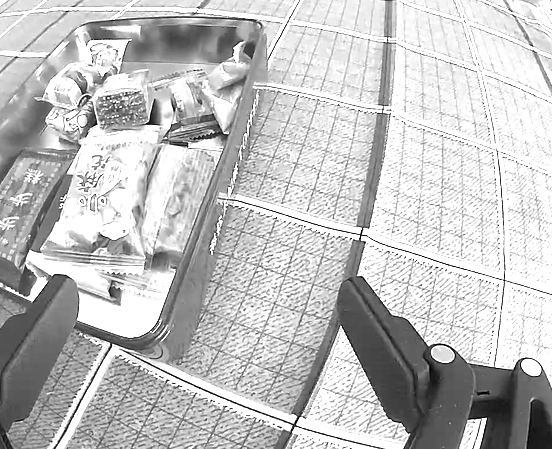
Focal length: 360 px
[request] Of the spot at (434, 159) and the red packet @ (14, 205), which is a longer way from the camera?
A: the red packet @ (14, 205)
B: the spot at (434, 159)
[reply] B
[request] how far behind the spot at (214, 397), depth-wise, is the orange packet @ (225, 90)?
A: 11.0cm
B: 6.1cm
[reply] B
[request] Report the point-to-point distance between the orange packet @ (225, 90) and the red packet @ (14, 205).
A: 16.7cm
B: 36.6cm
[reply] A
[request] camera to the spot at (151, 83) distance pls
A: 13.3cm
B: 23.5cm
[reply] B
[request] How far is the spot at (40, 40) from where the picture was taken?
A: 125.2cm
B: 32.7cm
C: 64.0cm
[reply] B
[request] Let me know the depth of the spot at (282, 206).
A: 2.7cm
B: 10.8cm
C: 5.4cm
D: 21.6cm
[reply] D
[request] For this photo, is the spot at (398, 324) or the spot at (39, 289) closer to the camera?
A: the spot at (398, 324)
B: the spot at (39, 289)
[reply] A
